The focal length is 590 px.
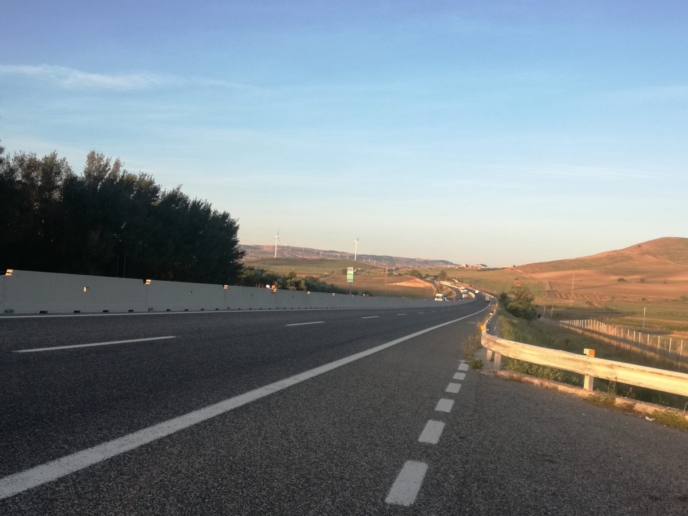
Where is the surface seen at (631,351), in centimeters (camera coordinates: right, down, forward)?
(1678, 547, 3437)

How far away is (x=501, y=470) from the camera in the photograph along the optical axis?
172 inches

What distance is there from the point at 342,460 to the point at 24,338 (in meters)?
6.78

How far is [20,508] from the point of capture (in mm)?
2918

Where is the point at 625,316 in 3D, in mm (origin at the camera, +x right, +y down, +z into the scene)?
(35658, 7393, 74566)

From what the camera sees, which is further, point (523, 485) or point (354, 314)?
point (354, 314)

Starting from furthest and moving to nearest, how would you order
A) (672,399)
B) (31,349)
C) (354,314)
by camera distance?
(354,314), (672,399), (31,349)

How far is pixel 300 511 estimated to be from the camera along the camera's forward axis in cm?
324

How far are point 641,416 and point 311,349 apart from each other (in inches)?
225

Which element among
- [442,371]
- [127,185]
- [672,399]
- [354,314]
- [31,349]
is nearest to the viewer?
[31,349]

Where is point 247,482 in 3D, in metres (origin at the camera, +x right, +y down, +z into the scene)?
(-0.60, 1.40, 3.62)

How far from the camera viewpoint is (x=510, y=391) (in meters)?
8.26

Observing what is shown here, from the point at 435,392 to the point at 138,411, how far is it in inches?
153

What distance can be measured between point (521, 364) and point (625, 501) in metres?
6.82

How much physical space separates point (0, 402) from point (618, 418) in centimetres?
649

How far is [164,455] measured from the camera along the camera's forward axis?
3966 millimetres

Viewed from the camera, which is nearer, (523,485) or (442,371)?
(523,485)

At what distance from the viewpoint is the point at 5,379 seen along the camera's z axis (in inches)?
230

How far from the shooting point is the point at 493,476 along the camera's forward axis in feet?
13.8

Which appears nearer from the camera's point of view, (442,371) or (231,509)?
(231,509)

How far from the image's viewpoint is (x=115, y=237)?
30703mm

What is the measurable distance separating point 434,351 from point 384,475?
9.22 meters

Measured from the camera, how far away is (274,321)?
662 inches
